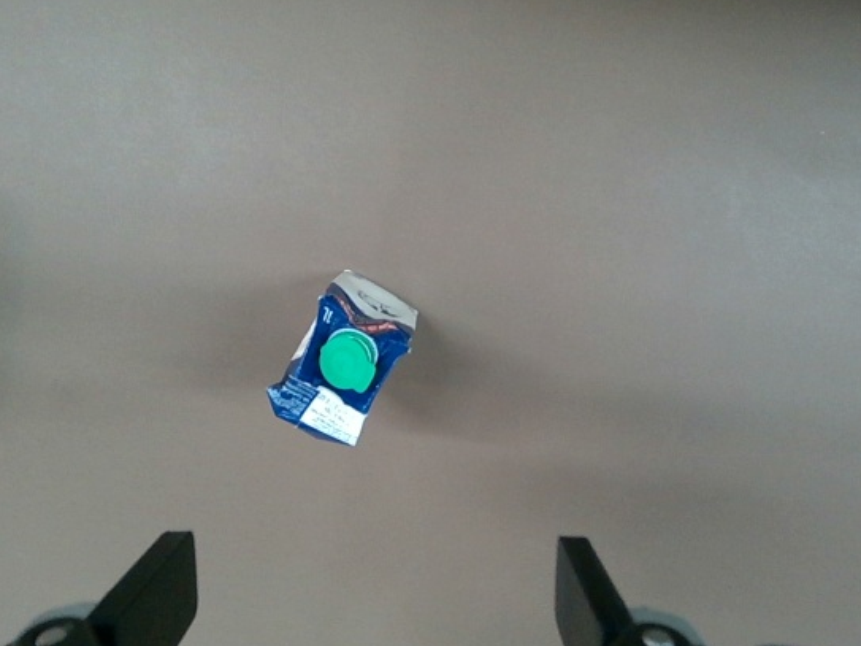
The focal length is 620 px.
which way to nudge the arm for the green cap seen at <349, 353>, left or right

left

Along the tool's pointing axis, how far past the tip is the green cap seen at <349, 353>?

about 0.190 meters

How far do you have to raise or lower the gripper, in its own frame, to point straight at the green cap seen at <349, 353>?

up 0.024 meters

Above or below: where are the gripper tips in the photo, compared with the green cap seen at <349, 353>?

below

